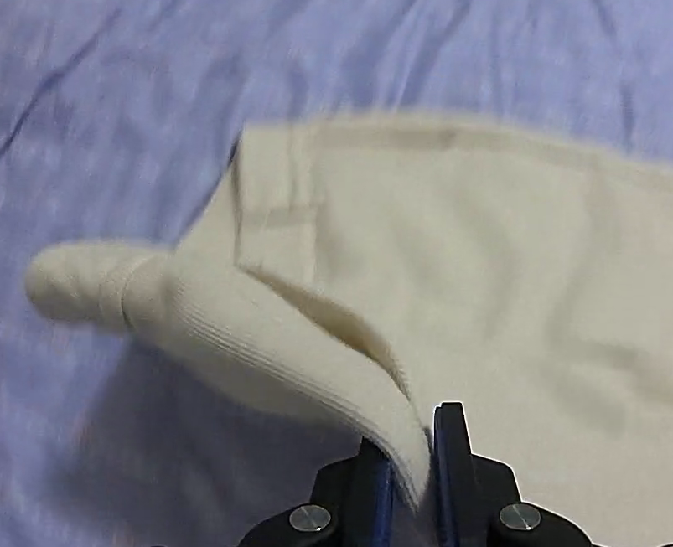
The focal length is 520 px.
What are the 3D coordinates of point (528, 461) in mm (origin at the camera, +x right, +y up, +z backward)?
(99, -99, -246)

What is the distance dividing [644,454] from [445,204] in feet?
0.688

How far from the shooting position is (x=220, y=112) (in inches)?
16.42

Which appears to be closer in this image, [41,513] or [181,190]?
[41,513]

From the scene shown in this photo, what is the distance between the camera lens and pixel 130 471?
25.2cm

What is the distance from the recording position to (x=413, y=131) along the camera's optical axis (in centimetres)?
38.9

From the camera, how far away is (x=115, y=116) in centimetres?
41.7

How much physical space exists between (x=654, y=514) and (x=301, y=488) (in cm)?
19.7

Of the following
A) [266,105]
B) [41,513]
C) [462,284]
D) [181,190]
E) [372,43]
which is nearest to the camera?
[41,513]

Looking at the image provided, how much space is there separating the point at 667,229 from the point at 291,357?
1.194 ft

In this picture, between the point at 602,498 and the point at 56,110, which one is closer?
the point at 602,498

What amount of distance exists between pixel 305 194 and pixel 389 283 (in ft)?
0.289

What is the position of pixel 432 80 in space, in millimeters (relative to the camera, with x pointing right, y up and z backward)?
(83, 175, -440)

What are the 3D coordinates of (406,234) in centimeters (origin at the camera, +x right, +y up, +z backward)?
(4.5, 2.5, -33.3)

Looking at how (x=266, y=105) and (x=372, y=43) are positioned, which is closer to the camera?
(x=266, y=105)

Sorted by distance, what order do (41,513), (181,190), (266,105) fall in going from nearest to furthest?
(41,513) < (181,190) < (266,105)

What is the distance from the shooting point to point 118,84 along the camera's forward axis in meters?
0.433

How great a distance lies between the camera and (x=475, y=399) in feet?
0.872

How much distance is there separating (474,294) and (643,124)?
296mm

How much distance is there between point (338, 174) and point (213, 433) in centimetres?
19.4

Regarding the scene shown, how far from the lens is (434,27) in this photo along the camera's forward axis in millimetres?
495

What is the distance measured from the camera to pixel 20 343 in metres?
0.301

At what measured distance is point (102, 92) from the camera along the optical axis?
0.428m
